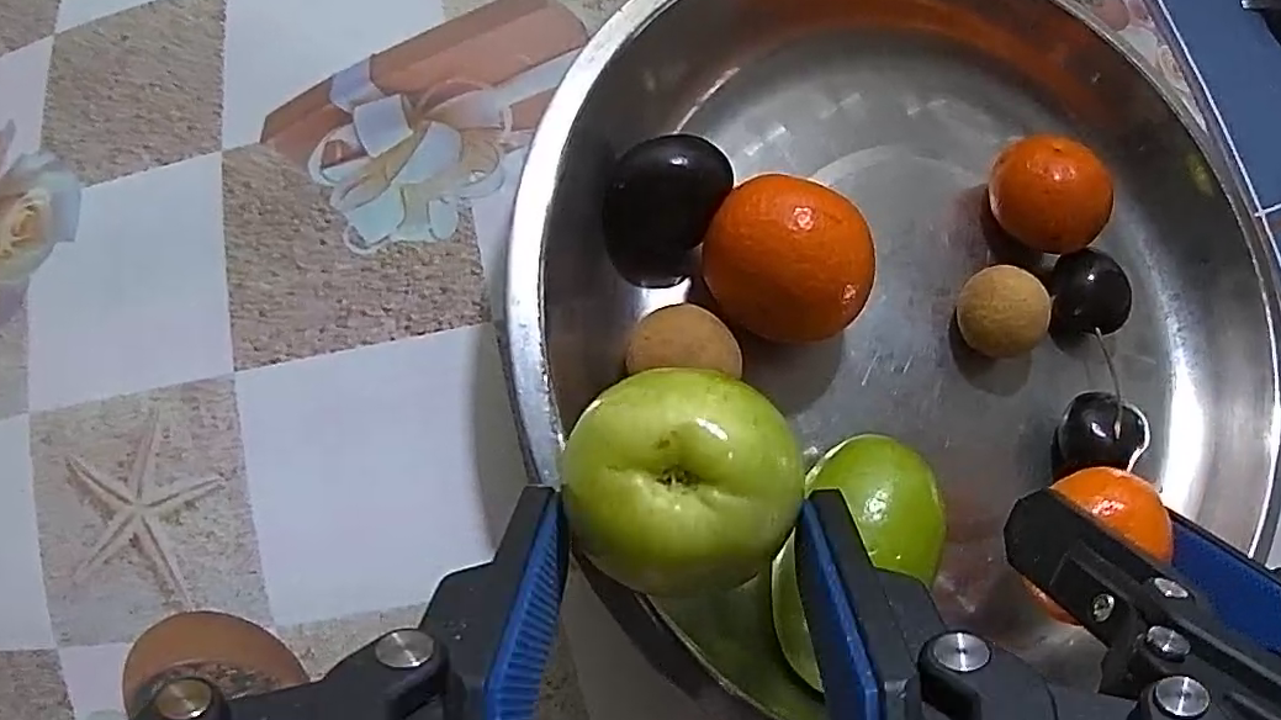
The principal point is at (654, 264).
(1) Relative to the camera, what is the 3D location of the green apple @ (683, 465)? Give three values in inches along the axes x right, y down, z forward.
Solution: (0.1, 0.8, 3.9)
